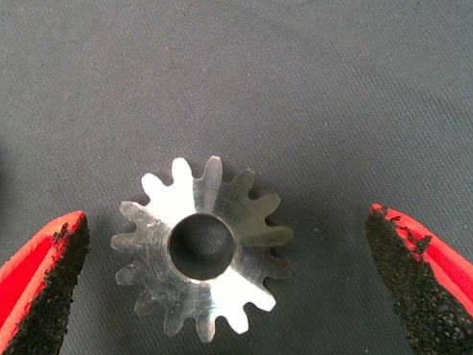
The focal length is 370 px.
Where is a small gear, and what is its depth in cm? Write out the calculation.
Pixel: (190, 293)
Edge pixels: (135, 230), (289, 271)
Apparent size = √((289 − 135)² + (271 − 230)²) = 159 px
Physical size ≈ 4.0 cm
Depth = focal length × physical size / apparent size = 370 × 4.0 / 159 = 9.3 cm
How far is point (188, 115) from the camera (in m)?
0.11
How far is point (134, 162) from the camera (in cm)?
11.0
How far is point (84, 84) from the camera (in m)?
0.11
